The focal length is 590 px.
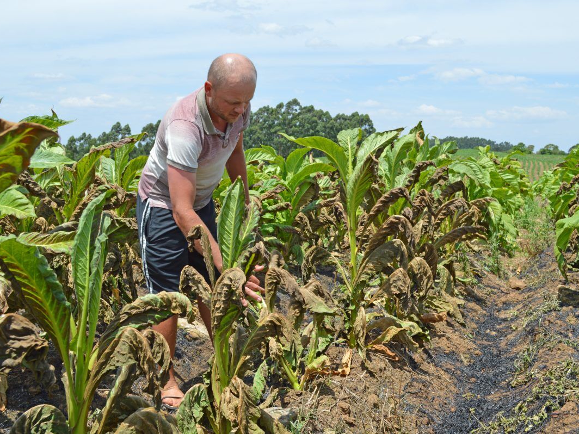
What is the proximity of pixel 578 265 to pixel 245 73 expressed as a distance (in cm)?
452

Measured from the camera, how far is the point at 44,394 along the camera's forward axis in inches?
131

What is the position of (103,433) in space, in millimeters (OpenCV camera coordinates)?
(-694, 808, 2190)

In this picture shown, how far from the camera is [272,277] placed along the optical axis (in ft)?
9.29

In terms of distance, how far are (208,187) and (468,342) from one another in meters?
3.20

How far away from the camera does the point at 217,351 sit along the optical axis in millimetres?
2702

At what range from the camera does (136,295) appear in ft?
13.9

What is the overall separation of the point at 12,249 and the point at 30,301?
26 cm

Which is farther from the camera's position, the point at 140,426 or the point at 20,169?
the point at 140,426

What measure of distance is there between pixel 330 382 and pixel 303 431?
55 centimetres

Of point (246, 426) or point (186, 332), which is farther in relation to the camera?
point (186, 332)

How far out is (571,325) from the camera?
17.1ft

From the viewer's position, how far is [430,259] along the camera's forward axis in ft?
15.5

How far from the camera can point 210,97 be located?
2971 millimetres

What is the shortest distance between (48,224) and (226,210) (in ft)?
6.58

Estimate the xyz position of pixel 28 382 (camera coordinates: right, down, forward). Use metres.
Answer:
(-1.51, 0.96, 3.39)

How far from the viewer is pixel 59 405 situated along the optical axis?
3206mm

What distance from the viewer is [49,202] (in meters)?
3.98

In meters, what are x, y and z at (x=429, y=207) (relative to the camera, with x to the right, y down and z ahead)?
(1.09, -0.07, 4.60)

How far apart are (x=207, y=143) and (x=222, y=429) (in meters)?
1.43

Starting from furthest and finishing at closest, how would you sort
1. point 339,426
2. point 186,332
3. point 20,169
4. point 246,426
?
point 186,332, point 339,426, point 246,426, point 20,169

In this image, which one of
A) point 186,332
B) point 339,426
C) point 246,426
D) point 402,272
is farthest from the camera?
point 186,332
